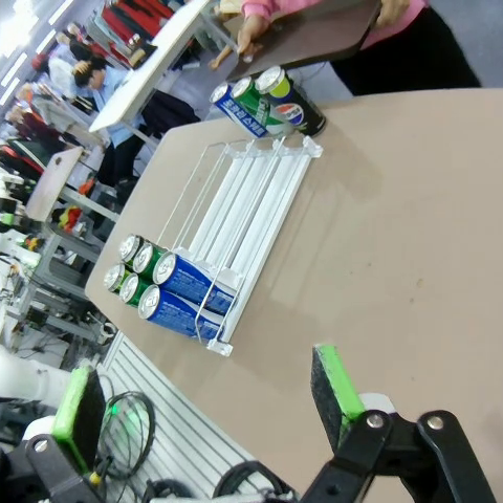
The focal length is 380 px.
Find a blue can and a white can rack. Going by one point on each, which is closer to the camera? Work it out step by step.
Blue can: at (176, 275), depth ≈ 52.6 cm
White can rack: at (232, 222), depth ≈ 70.6 cm
Comparison: 52.6 < 70.6
Closer: blue can
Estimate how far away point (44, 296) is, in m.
2.813
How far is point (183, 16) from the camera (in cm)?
201.1
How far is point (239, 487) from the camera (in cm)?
61.3
